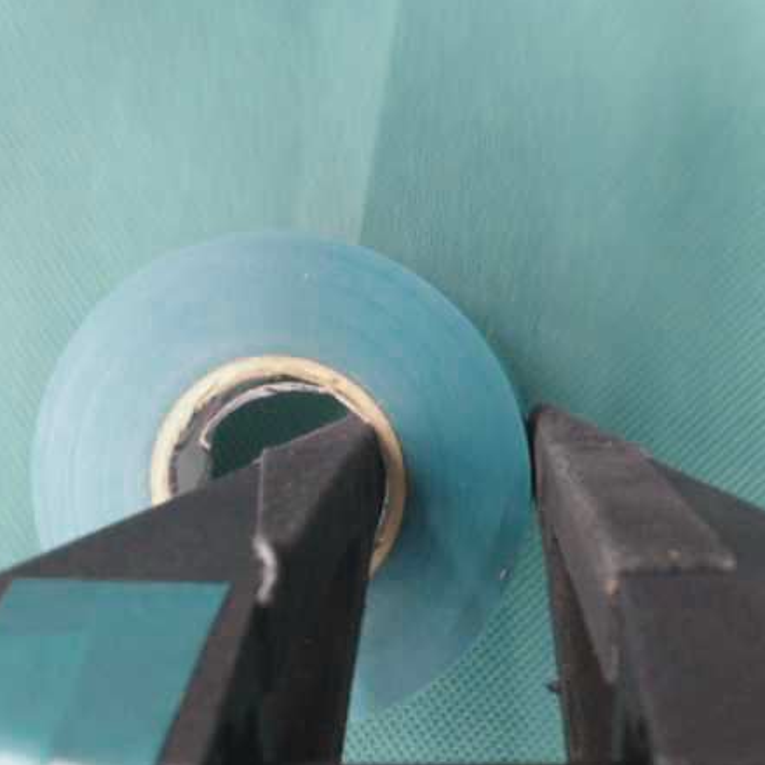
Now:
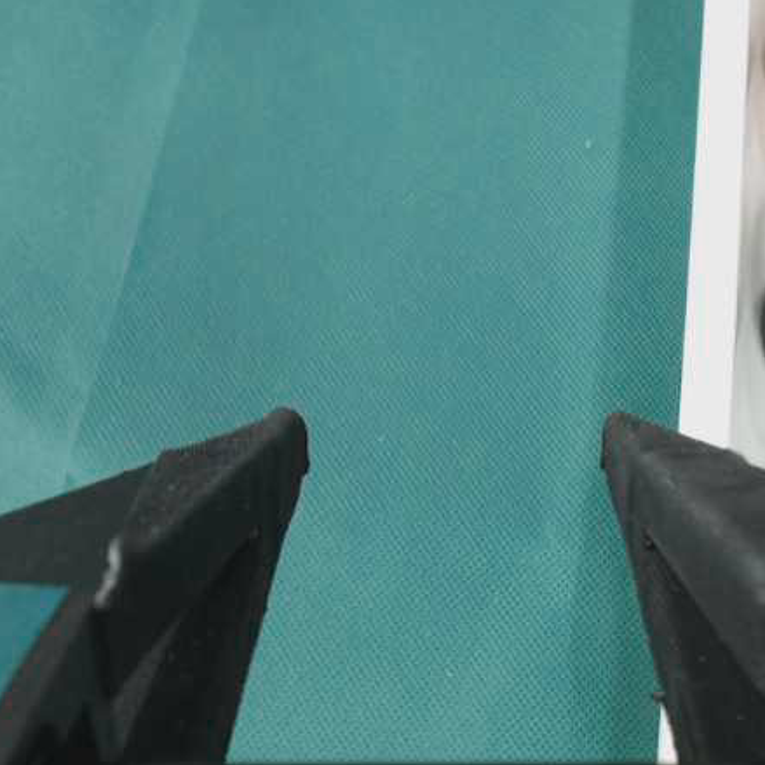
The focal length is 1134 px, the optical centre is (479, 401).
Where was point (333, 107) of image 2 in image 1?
[595, 325]
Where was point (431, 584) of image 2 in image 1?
out of view
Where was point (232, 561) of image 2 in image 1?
on the gripper
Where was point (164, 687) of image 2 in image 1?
on the gripper
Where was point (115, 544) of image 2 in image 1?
on the gripper
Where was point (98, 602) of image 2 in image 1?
on the gripper
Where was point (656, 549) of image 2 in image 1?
on the gripper
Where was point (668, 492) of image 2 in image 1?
on the gripper
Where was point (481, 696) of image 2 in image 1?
out of view
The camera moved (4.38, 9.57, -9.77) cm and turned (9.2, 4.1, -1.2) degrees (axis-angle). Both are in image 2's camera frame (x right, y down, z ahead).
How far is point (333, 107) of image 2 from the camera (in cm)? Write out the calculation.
Match in image 1: (595, 325)
Lens distortion: small
Corrected for the turn = (595, 325) rotated by (-9.2, -4.1, 1.2) degrees = (513, 509)
Shift in y = 509 - 107 = 402 px
Pixels from centre = 509 - 401 = 108 px
Depth = (focal length × move down - pixels from centre × move ahead) / shift = (1134 × 9.57 - 108 × (-9.77)) / 402 = (10852.38 - (-1055.16)) / 402 = 11907.54 / 402 = 29.6 cm
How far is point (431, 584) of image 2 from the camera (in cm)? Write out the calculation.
Match in image 1: out of view, so can't triangulate
Estimated depth ≈ 25.4 cm
